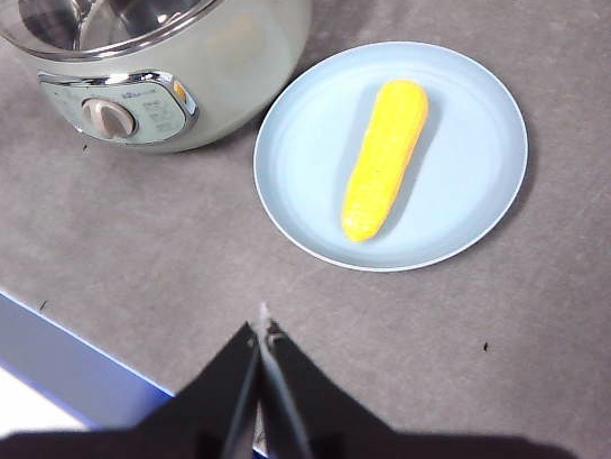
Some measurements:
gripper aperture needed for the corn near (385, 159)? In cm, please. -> It measures about 3.5 cm.
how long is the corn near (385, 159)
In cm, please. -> 12.9 cm.
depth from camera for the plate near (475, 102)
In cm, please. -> That's 39.6 cm.
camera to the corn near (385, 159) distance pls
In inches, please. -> That's 14.3 in.
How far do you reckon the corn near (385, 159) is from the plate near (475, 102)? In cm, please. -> Approximately 9.8 cm.
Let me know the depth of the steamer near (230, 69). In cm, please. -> 37.6 cm or so.
